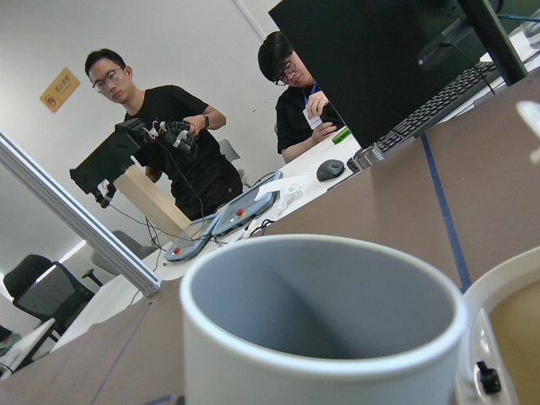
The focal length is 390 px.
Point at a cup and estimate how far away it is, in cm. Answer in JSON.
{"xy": [299, 320], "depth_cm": 15.1}
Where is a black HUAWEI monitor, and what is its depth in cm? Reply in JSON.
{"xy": [363, 50], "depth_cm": 71.4}
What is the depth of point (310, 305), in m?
0.151
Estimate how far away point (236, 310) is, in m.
0.138
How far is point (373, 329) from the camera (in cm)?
14.5
